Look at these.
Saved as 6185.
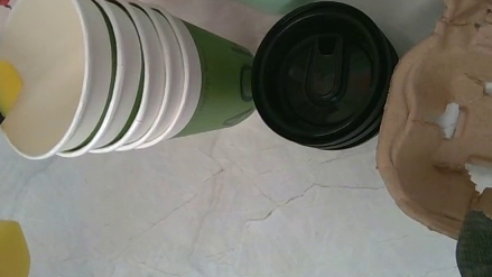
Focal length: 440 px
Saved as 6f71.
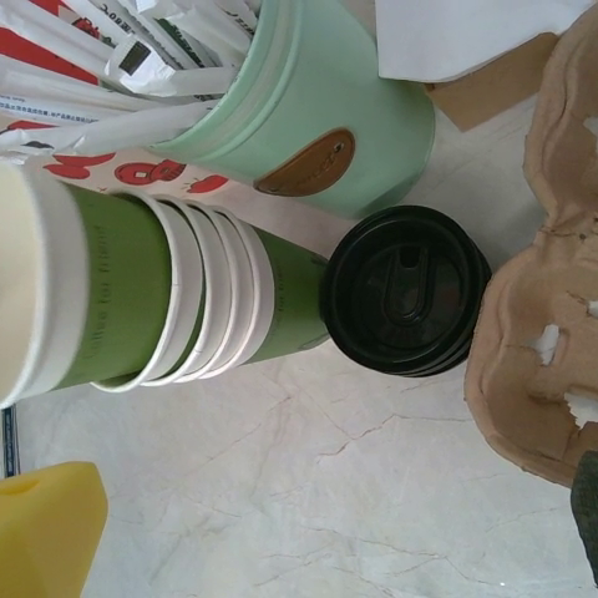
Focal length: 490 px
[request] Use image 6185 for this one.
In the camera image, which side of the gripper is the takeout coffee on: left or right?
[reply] right
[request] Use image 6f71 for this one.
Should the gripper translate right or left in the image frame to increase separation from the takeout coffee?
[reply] left
